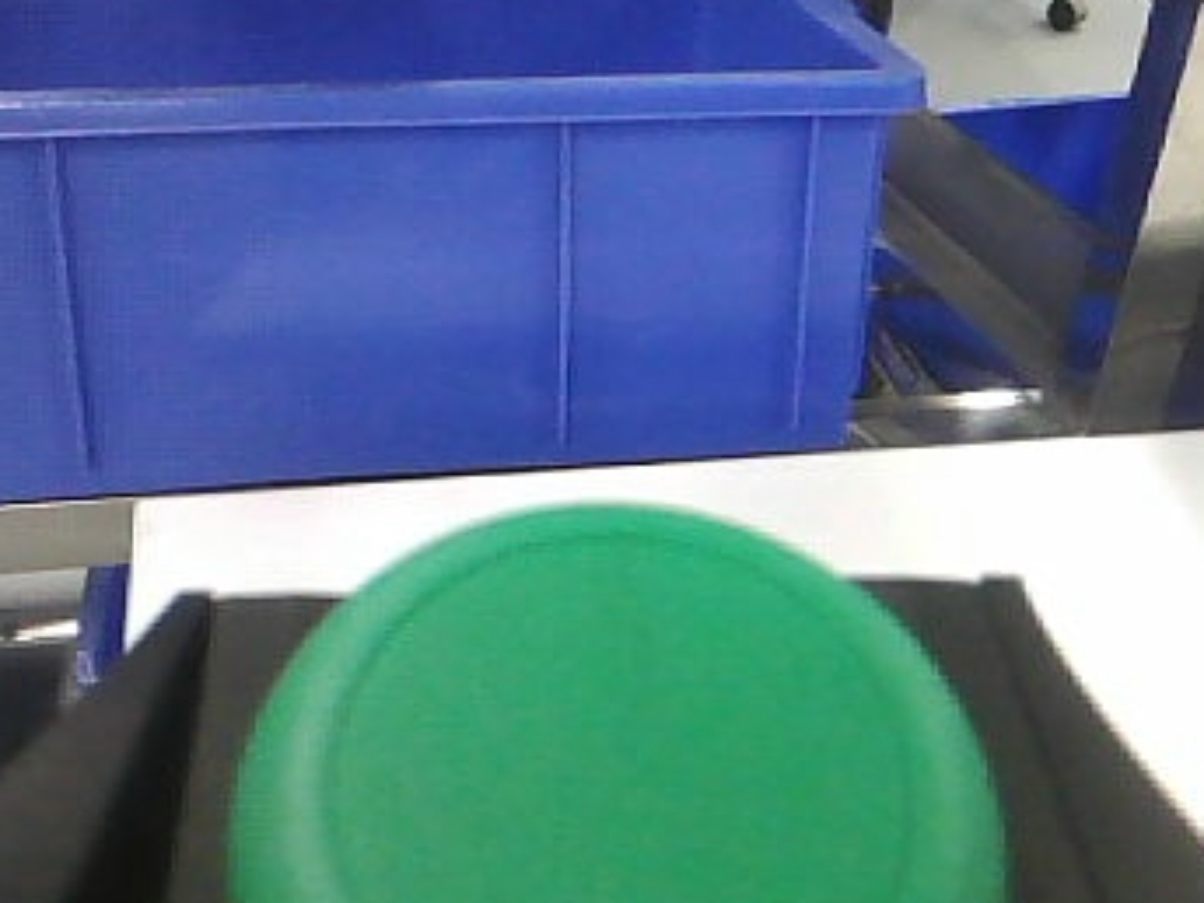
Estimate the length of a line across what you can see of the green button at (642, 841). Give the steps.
Actual span ~ 3.7 cm
Endpoints: (229, 841), (1006, 841)
Span in the image = 1006 - 229 = 777 px
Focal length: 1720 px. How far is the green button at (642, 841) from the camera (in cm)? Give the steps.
Distance = focal length * actual span / span in the image = 1720 * 3.7 / 777 = 8.2 cm
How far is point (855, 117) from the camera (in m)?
0.683
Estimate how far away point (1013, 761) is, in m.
0.095
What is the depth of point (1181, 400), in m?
0.848
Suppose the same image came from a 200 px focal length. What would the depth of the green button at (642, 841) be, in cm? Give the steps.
Distance = focal length * actual span / span in the image = 200 * 3.7 / 777 = 1.0 cm
